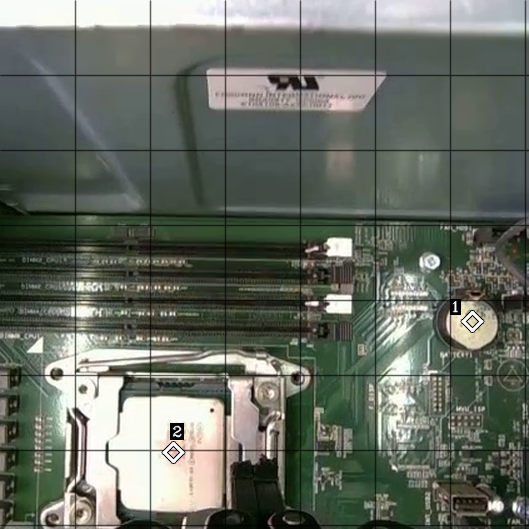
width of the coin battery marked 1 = 2.3 centimetres
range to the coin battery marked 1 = 18.8 centimetres
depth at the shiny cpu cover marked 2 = 18.5 centimetres
